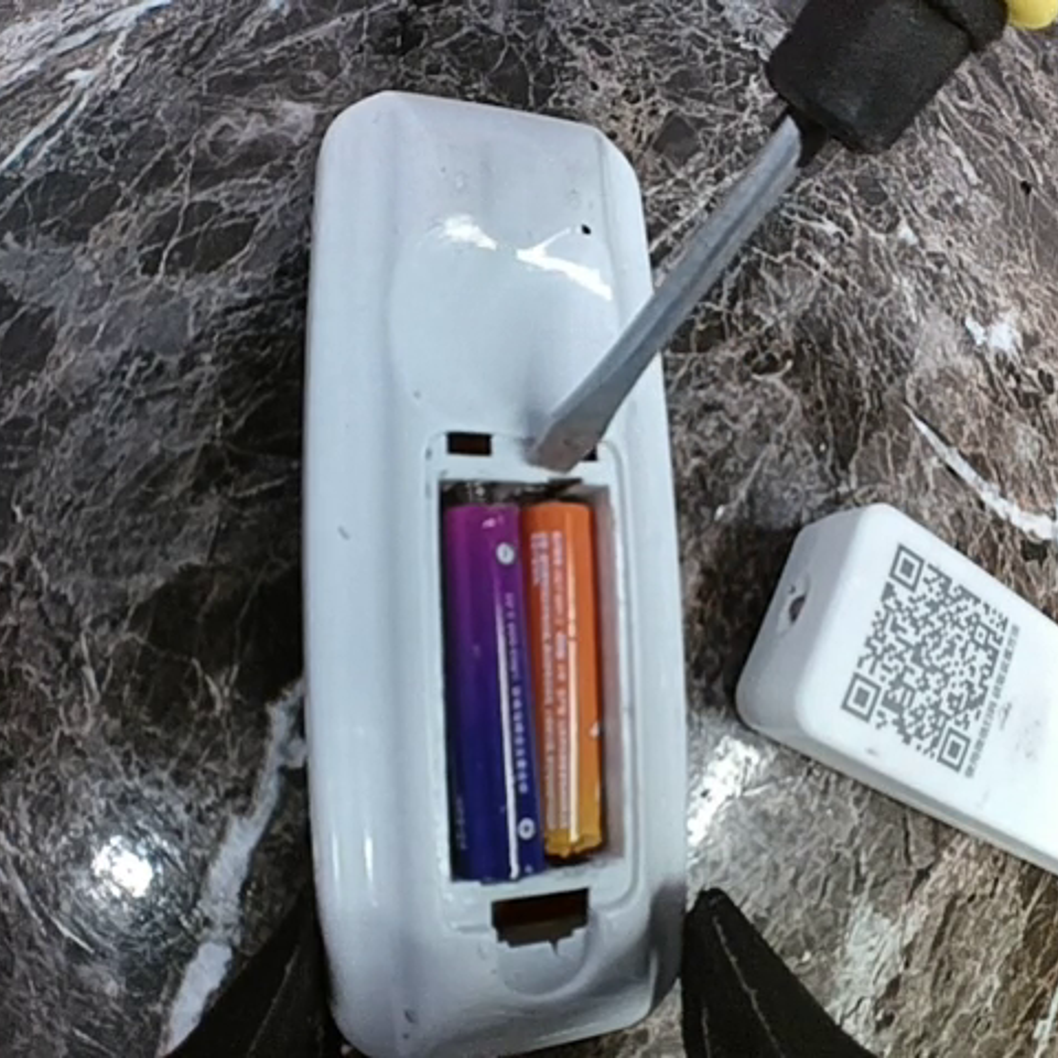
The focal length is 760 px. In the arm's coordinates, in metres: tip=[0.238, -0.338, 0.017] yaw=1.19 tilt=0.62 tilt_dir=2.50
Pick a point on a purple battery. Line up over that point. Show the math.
Purple battery: at (497, 814)
Where the gripper would land: (512, 932)
Error right in the image ≈ -0.004 m
Error up in the image ≈ 0.020 m
Image right, in the arm's axes = (cos(yaw), sin(yaw)) = (cos(1.19), sin(1.19)) = (0.372, 0.928)
Image up, in the arm's axes = (-sin(yaw), cos(yaw)) = (-0.928, 0.372)
Move = error right × image right + error up × image up = -0.004 × (0.372, 0.928) + 0.020 × (-0.928, 0.372) = (-0.020, 0.004) m
Target = tip + move = (0.238, -0.338) + (-0.020, 0.004) = (0.218, -0.334) m
Length of the move = √((-0.020)² + 0.004²) = 0.02040 m
Lined up already (within 0.02 m)? 0.02040 ≥ 0.02, so no
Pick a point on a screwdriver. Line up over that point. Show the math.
Screwdriver: at (858, 67)
Where the gripper would land: (512, 932)
Error right in the image ≈ 0.018 m
Error up in the image ≈ 0.079 m
Image right, in the arm's axes = (cos(yaw), sin(yaw)) = (cos(1.19), sin(1.19)) = (0.372, 0.928)
Image up, in the arm's axes = (-sin(yaw), cos(yaw)) = (-0.928, 0.372)
Move = error right × image right + error up × image up = 0.018 × (0.372, 0.928) + 0.079 × (-0.928, 0.372) = (-0.067, 0.046) m
Target = tip + move = (0.238, -0.338) + (-0.067, 0.046) = (0.171, -0.292) m
Length of the move = √((-0.067)² + 0.046²) = 0.081 m
Lined up already (within 0.02 m)? 0.081 ≥ 0.02, so no
